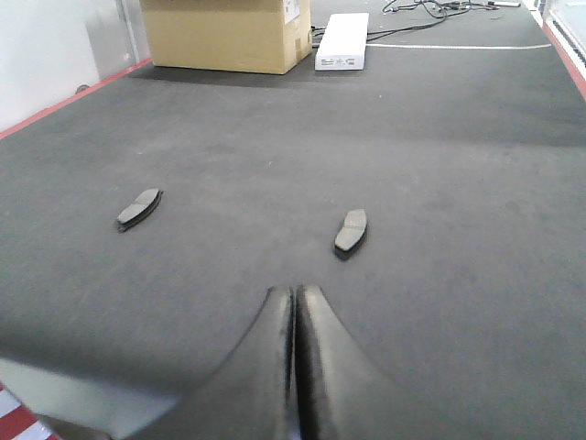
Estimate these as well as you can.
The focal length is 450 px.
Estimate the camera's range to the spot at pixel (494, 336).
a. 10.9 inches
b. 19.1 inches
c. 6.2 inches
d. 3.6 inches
b.
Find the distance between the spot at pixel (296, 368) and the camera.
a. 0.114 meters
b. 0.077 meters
a.
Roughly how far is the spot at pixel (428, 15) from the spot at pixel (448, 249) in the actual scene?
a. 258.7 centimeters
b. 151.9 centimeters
b.
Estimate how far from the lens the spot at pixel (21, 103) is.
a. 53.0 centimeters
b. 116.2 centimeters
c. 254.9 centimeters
b.
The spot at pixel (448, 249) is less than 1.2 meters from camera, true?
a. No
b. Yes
b.
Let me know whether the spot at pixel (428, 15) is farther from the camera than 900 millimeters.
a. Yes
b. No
a.
